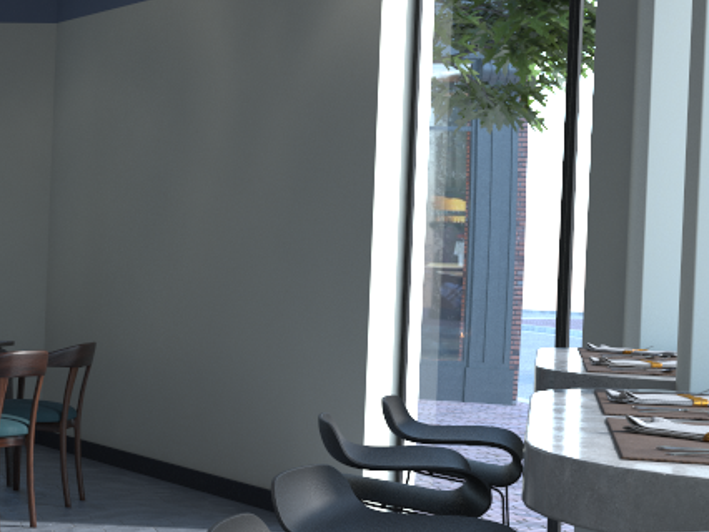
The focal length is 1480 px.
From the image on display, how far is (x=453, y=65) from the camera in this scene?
6.57m

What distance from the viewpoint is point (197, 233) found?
784 cm

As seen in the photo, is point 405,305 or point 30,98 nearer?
point 405,305

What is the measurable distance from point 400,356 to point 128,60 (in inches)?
111

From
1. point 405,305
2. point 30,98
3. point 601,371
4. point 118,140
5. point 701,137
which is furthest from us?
point 30,98

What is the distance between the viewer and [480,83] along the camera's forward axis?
21.1ft

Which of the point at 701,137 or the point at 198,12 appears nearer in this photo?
the point at 701,137

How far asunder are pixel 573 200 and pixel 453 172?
75 centimetres

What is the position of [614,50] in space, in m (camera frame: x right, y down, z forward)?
(0.96, -0.80, 5.55)

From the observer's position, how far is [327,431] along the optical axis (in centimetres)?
347

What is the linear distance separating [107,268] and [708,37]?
241 inches

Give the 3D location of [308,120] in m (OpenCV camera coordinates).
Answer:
(-0.22, -0.70, 7.07)

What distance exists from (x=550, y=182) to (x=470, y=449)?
1.22 metres

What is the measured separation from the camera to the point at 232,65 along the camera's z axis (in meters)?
7.62

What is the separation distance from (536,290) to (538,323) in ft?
0.45

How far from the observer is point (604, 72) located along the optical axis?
18.3 ft

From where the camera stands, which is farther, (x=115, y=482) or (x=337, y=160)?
(x=115, y=482)

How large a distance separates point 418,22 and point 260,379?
1.93 metres

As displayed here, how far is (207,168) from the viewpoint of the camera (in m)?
7.78

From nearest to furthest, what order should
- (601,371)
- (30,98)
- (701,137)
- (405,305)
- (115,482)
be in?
(701,137), (601,371), (405,305), (115,482), (30,98)

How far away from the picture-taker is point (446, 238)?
657cm

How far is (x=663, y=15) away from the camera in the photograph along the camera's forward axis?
4502 mm

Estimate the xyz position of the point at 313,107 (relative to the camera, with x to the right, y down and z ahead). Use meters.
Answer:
(-0.20, -0.76, 7.04)
